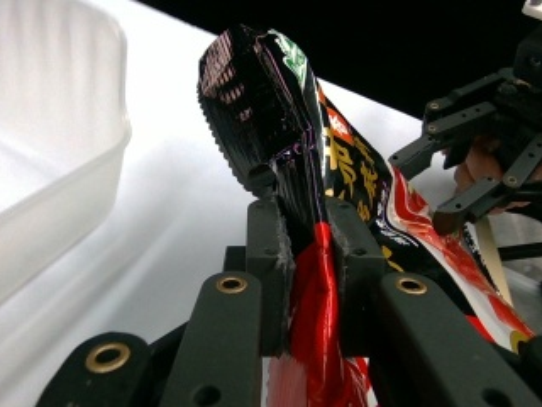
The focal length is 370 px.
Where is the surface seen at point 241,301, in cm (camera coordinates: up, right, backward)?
(-1.8, -0.5, -6.7)

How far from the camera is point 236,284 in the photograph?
0.240ft

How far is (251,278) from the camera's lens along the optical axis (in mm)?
74

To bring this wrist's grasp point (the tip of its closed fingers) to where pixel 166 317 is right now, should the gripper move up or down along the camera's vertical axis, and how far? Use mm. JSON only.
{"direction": "down", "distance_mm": 45}

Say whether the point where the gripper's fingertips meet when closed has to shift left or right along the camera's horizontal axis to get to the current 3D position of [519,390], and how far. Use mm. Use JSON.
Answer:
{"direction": "right", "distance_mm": 24}

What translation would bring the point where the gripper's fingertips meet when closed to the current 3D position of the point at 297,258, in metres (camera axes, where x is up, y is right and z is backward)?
(-0.006, -0.002, 0.022)

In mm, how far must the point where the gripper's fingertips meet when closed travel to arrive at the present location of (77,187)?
94

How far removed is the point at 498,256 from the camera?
294 mm

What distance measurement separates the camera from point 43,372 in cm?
13.6

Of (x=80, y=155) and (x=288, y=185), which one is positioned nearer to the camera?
(x=288, y=185)

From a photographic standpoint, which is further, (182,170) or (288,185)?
(182,170)

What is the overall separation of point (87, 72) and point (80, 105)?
0.02 metres

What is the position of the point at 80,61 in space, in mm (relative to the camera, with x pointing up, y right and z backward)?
(66, -89, -169)

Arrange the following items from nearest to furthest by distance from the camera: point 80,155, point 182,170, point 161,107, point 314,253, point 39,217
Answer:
1. point 314,253
2. point 39,217
3. point 80,155
4. point 182,170
5. point 161,107

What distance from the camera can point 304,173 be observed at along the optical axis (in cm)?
9.8

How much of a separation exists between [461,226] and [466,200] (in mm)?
16

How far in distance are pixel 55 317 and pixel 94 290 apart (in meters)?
0.02

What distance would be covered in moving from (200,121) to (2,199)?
0.15m

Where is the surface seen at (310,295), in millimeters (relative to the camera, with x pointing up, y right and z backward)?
(-20, 9, -82)

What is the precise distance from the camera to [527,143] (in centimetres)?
23.2

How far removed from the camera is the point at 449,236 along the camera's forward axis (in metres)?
0.20

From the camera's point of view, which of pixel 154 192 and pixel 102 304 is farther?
pixel 154 192

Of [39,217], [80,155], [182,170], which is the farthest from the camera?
[182,170]

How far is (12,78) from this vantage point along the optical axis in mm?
189

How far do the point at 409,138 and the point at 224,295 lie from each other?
36.0cm

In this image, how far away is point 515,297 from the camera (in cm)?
27.2
